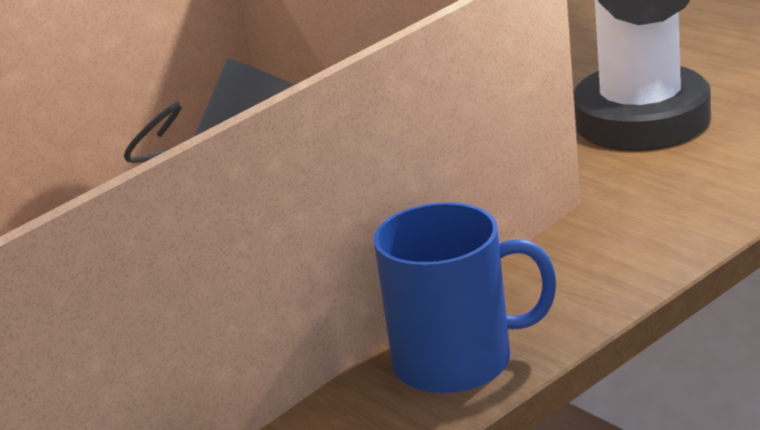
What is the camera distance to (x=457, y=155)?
3.493 feet

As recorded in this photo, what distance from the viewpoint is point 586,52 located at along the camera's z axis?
148.6cm

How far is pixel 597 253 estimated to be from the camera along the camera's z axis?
3.702 ft

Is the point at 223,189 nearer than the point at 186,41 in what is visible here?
Yes

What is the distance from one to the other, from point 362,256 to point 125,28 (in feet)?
1.345

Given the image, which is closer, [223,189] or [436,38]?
[223,189]

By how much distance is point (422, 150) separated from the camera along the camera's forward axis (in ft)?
3.391

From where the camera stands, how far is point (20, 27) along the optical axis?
47.92 inches

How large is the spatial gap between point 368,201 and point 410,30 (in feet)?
0.404

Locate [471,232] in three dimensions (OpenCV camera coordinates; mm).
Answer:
(65, 12, 1014)

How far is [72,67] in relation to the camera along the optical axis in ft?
4.154

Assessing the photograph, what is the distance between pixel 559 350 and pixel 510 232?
0.148m

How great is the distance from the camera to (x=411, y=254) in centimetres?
102.7

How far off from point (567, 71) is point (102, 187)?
446 mm

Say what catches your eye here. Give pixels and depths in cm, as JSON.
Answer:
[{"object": "mug", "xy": [451, 296], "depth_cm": 95.3}]

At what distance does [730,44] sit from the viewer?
145.7cm

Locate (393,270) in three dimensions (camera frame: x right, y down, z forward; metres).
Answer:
(0.009, 0.038, 0.958)

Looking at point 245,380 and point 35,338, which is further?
point 245,380
